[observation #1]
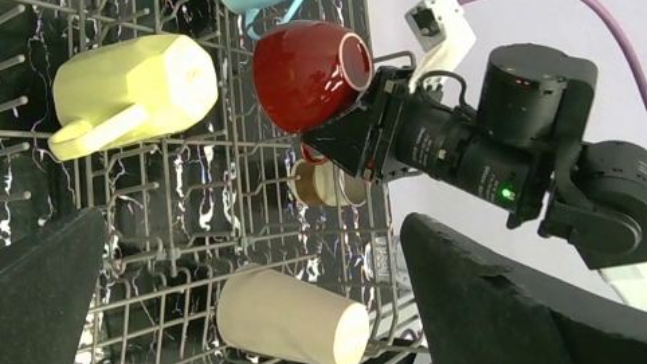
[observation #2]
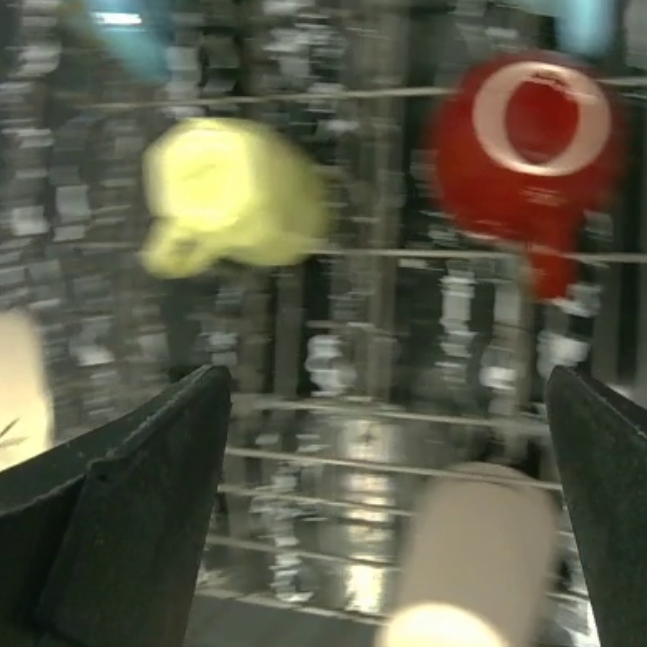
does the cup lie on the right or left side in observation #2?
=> right
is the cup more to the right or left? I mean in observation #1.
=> left
